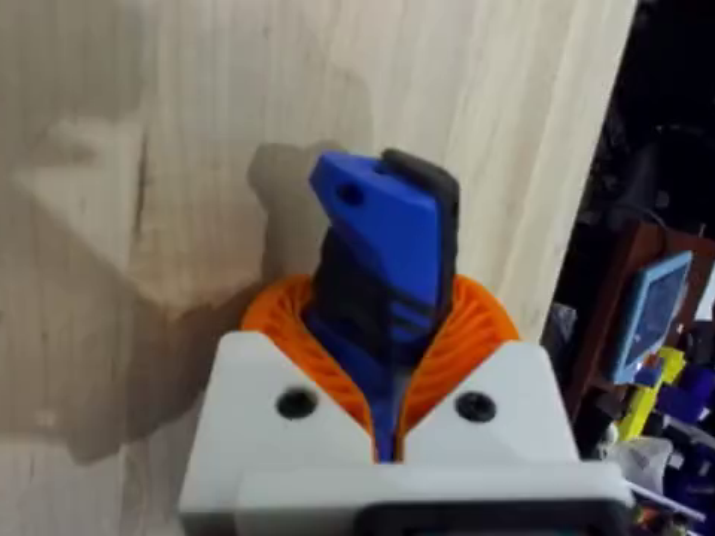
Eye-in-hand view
distance between the blue screwdriver at pixel (374,224) and the spot at pixel (490,512)	8.3 cm
d(the spot at pixel (355,116), the spot at pixel (40,171))	10.5 cm
distance from camera to the blue screwdriver at pixel (374,224)	15.8 cm
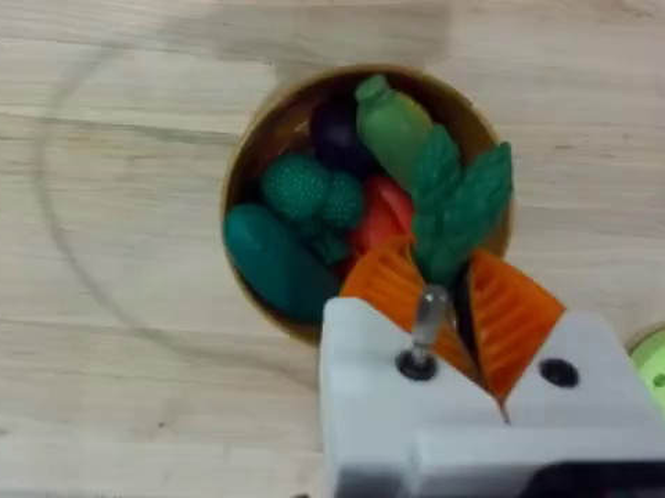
distance between the spot at pixel (226,358) and the spot at pixel (216,50)	20.8 cm
d(the spot at pixel (500,176), the spot at pixel (617,287))	25.3 cm
distance from camera to the spot at pixel (216,50)	32.0 cm
